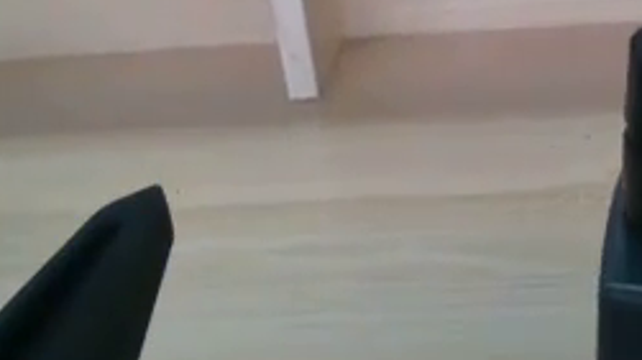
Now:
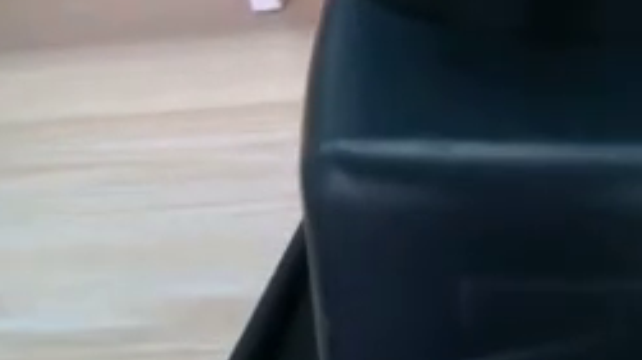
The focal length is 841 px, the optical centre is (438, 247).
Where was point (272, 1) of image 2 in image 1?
[309, 90]
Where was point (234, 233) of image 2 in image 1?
[289, 350]
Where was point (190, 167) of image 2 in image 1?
[236, 271]
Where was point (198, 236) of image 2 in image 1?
[251, 351]
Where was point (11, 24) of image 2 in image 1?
[38, 103]
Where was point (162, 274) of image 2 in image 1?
out of view
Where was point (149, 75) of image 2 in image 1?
[186, 166]
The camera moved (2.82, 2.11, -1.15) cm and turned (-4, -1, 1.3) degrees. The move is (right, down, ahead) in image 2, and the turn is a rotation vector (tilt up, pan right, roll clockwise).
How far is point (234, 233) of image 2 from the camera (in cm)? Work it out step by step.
Match in image 1: (289, 350)
Lens distortion: small
Corrected for the turn = (289, 350) rotated by (4, 1, -1.3) degrees = (307, 294)
Disparity in x = 307 − 234 = 73 px
Pixels from centre = 307 − 438 = -131 px
Depth = (focal length × move right − pixels from centre × move ahead) / disparity = (841 × 2.82 − (-131) × (-1.15)) / 73 = (2371.62 − 150.65) / 73 = 2220.97 / 73 = 30.4 cm
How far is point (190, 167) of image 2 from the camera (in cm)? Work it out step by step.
Match in image 1: (236, 271)
Lens distortion: small
Corrected for the turn = (236, 271) rotated by (4, 1, -1.3) degrees = (251, 217)
Disparity in x = 251 − 190 = 61 px
Pixels from centre = 251 − 438 = -187 px
Depth = (focal length × move right − pixels from centre × move ahead) / disparity = (841 × 2.82 − (-187) × (-1.15)) / 61 = (2371.62 − 215.05) / 61 = 2156.57 / 61 = 35.4 cm
